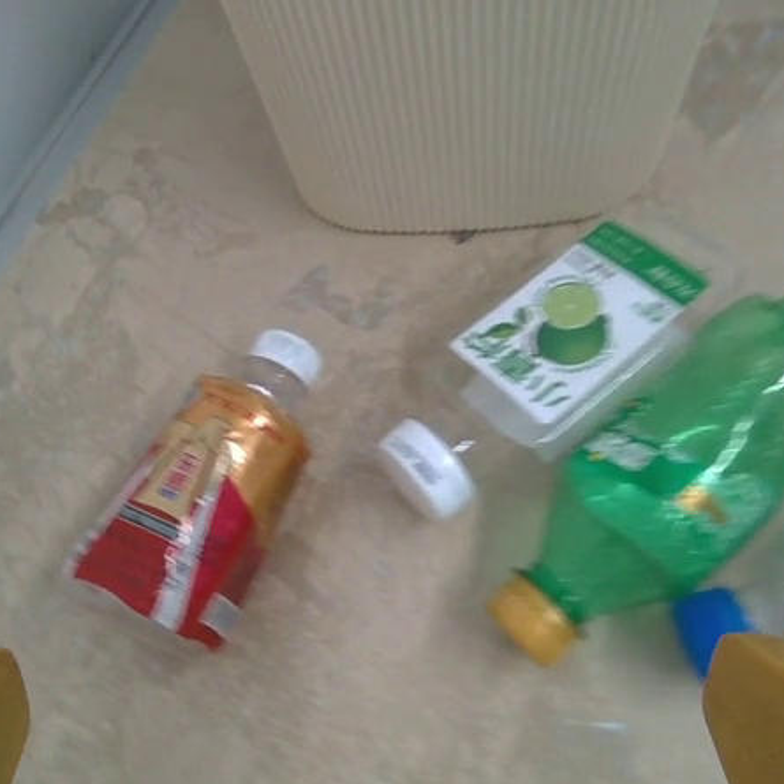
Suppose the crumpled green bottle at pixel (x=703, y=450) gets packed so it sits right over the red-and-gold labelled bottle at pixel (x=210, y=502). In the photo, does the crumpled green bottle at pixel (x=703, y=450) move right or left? left
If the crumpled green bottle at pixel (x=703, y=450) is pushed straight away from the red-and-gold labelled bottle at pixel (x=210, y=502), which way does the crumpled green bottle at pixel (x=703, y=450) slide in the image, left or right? right
